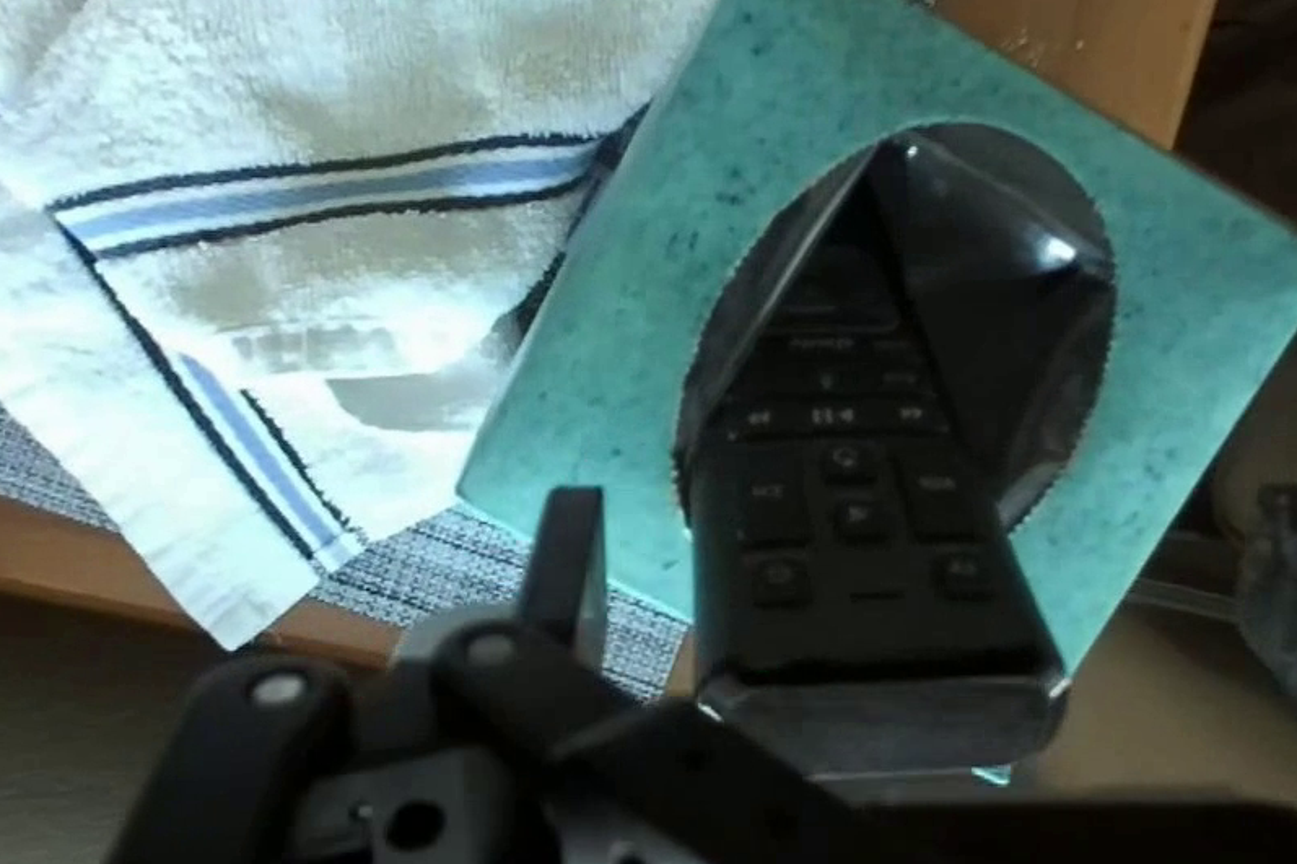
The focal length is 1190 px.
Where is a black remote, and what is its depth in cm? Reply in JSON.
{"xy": [882, 669], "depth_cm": 15.8}
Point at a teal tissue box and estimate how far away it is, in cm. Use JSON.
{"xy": [824, 67], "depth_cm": 19.1}
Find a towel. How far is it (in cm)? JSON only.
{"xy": [231, 39], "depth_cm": 28.1}
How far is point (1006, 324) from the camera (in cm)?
20.9
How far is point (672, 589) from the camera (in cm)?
20.6
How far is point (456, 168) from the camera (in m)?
0.284
